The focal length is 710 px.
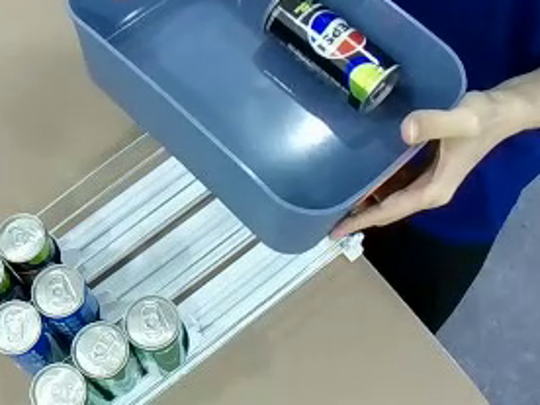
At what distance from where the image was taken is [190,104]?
590mm

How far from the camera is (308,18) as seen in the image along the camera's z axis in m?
0.57

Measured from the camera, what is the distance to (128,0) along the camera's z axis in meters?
0.59

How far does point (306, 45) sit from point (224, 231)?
0.953 feet

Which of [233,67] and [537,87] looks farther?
[233,67]

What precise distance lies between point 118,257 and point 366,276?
0.28m

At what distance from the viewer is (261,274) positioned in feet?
2.56

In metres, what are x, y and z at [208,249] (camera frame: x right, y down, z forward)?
(-0.069, 0.053, 0.789)

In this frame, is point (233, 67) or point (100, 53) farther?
point (233, 67)

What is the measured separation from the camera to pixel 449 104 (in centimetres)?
55.1

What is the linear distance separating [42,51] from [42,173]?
18.7 centimetres

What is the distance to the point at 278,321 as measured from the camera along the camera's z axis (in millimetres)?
765

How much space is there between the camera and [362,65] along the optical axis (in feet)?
1.83

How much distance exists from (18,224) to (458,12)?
47.5 centimetres

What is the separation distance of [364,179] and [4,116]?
514 millimetres

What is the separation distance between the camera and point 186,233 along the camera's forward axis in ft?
2.61

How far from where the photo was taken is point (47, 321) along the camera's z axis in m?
0.63

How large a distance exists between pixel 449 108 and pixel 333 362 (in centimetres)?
33.5

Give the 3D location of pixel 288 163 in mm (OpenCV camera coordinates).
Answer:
(16, -32, 579)

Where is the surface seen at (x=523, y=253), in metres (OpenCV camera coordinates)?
(0.680, 0.123, 1.803)
